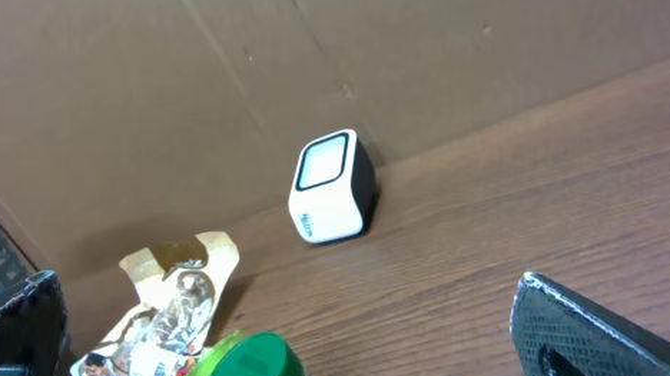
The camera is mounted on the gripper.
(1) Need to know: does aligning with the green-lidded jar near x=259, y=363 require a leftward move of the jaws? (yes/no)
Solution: yes
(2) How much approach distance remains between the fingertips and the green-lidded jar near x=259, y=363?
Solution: 14.8 centimeters
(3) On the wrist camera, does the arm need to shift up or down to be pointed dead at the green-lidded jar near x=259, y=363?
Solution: down
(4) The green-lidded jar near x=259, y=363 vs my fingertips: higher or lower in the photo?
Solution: lower
